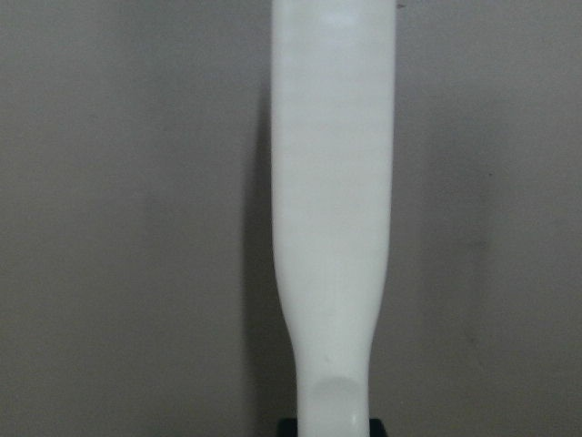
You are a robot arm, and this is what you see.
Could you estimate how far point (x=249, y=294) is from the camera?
About 25.6 cm.
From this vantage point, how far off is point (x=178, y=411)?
About 26.2 cm.
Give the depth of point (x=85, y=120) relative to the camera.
About 25.6 cm.
